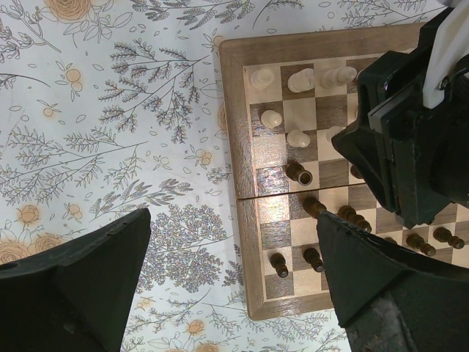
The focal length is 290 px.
Answer down or up: on screen, which way is the pale chessmen near (300,81) from the pale pawn near (298,139)? Answer: Up.
To widen the gripper's gap from the pale pawn near (298,139), is a move to the left or to the right needed? Answer: Left.
How should the gripper move sideways to line up with the pale chessmen near (300,81): to the left or to the right? Answer: Right.
hey, is the gripper to the right of the board near (275,225) right now? True or false? Answer: False.
